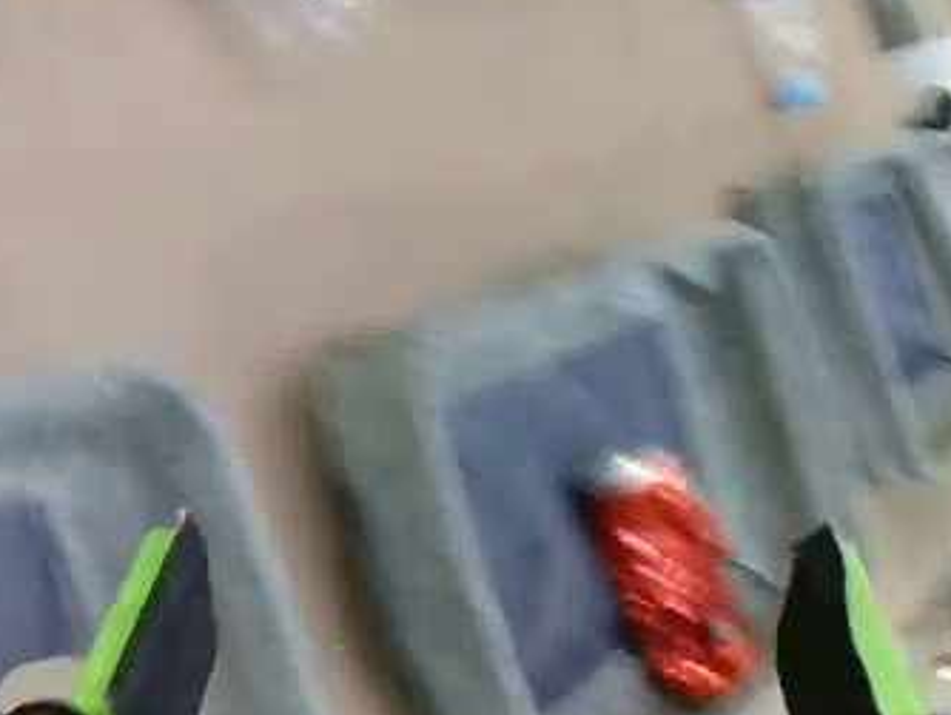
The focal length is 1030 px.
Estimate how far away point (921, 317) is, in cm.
82.4
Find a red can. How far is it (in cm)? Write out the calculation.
Location: (659, 539)
Endpoints: (618, 593), (731, 553)
Size in pixels = √((731 − 618)² + (593 − 553)²) = 120 px
True size ≈ 6.1 cm
Distance from the camera = focal length × true size / size in pixels = 1030 × 6.1 / 120 = 52.4 cm
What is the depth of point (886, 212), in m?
0.831
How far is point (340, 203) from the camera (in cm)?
47.0
